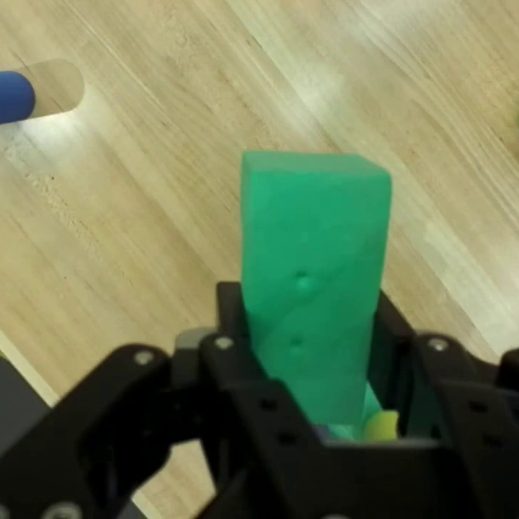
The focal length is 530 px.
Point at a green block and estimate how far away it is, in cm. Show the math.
Position in the image: (314, 195)
Edge pixels: (242, 286), (378, 291)
Size in the image = √((378 - 242)² + (291 - 286)²) = 136 px
Physical size ≈ 3.8 cm
Distance from the camera = focal length × physical size / size in the image = 530 × 3.8 / 136 = 14.8 cm
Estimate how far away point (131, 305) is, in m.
0.449
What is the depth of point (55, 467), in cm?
8.5
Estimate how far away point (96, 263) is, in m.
0.444
